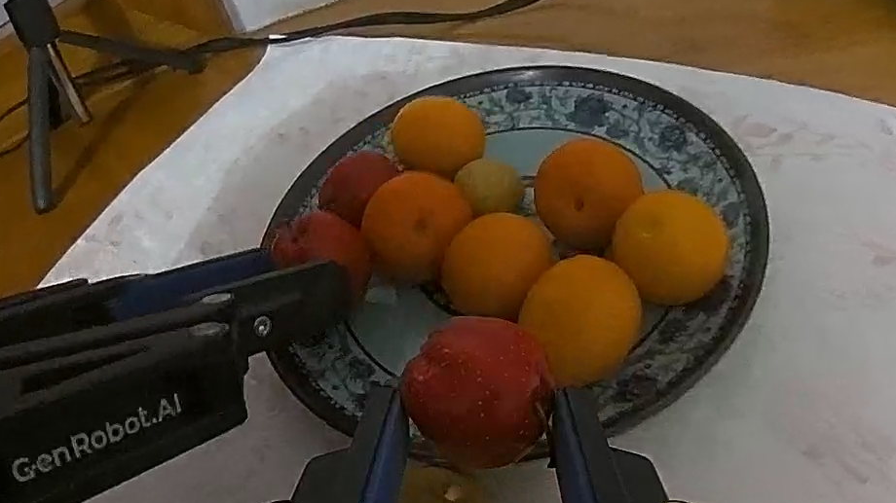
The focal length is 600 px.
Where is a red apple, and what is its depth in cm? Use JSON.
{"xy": [479, 380], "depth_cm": 10.9}
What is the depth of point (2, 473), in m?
0.06
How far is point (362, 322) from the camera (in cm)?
19.7
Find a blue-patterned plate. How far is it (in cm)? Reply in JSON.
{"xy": [533, 108], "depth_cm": 25.2}
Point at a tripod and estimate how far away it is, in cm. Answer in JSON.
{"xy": [52, 90], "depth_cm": 34.7}
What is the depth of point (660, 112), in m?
0.23
